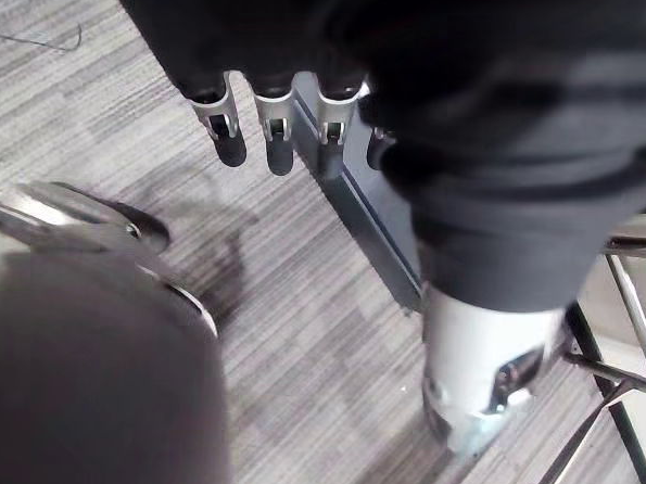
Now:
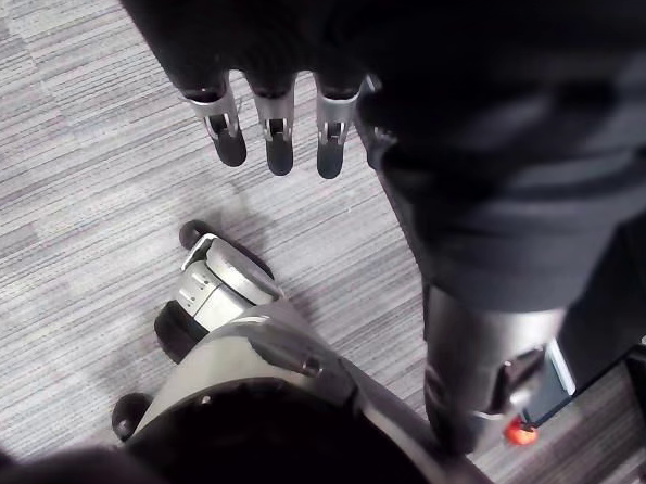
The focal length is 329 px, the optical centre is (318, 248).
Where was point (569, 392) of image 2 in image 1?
hidden
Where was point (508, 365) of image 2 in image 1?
on the gripper
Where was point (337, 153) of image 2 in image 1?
on the gripper
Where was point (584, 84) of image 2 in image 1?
on the gripper
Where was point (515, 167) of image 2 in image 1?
on the gripper
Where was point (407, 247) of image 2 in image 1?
[310, 177]
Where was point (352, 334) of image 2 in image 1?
[268, 276]
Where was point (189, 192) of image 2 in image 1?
[39, 148]
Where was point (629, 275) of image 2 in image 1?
hidden
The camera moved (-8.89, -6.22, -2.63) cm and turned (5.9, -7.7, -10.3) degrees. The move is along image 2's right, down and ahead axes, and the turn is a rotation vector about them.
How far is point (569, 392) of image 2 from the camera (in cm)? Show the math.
Match in image 1: hidden, so can't triangulate
Estimated depth ≈ 54.1 cm
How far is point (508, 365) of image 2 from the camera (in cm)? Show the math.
Match in image 1: it moves with the camera, so can't triangulate
Estimated depth ≈ 7.8 cm
